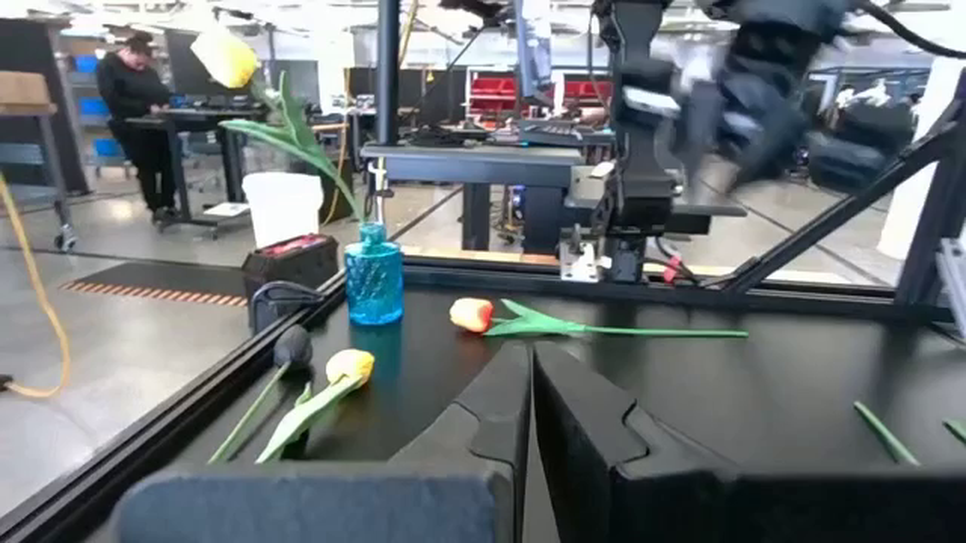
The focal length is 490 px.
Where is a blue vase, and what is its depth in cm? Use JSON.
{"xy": [373, 255], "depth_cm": 52.6}
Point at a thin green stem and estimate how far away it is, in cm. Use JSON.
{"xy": [900, 453], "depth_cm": 36.1}
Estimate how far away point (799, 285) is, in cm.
65.6
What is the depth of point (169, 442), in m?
0.34
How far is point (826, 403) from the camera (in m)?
0.42
